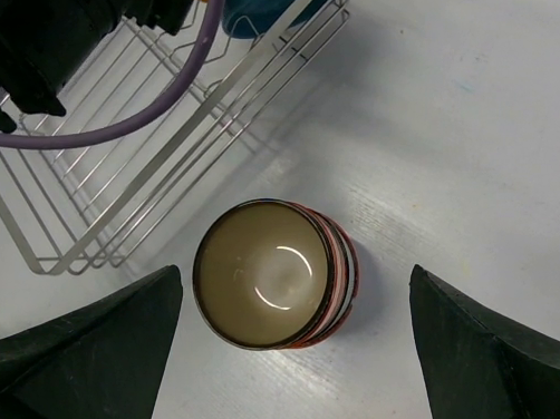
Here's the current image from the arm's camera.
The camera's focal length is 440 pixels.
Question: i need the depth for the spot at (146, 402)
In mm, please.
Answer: 121 millimetres

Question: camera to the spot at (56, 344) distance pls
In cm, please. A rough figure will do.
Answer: 8 centimetres

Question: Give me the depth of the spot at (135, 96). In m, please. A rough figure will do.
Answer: 0.57 metres

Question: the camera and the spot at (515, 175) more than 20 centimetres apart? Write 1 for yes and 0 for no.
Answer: 1

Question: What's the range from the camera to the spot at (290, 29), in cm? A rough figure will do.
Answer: 50 centimetres

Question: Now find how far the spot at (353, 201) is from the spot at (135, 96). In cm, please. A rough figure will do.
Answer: 32 centimetres

